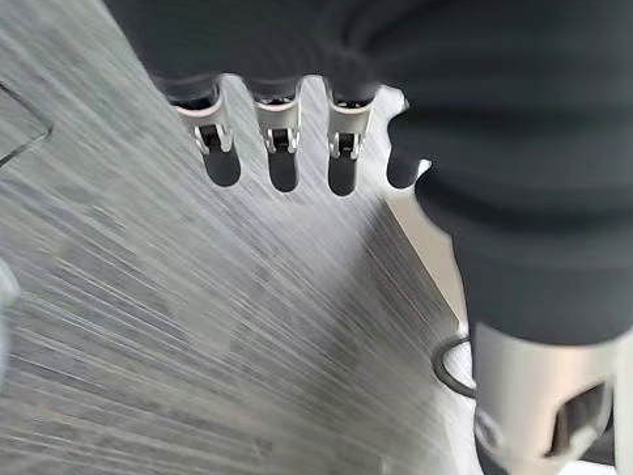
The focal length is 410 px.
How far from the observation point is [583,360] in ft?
0.196

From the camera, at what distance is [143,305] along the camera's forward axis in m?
0.697

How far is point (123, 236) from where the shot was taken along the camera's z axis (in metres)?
0.684

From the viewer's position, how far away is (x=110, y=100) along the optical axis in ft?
2.266

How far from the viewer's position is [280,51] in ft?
0.209

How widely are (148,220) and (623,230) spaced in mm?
749

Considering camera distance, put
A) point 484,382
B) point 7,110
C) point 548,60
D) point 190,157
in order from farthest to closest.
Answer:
point 190,157 > point 7,110 > point 484,382 > point 548,60

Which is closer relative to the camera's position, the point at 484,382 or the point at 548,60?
the point at 548,60

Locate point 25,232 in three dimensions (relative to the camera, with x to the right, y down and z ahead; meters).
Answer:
(-0.391, -0.005, 0.576)

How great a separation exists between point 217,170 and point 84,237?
22.48 inches

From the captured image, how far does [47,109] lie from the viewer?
0.613 meters

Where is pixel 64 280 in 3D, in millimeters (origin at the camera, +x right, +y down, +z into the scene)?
(-363, 65, 609)

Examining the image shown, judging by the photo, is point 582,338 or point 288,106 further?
point 288,106

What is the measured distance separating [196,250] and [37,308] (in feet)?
0.903

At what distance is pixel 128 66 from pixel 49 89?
14.6cm

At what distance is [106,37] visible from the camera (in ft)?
2.296

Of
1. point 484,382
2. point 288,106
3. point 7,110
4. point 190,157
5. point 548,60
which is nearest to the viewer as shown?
point 548,60

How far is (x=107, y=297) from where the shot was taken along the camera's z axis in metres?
0.654

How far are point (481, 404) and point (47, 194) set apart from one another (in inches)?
26.41

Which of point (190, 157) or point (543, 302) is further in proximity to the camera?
point (190, 157)

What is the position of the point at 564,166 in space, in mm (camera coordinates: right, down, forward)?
(29, -8, 47)

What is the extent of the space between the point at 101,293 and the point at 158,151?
26.8cm

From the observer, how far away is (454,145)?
0.054 m
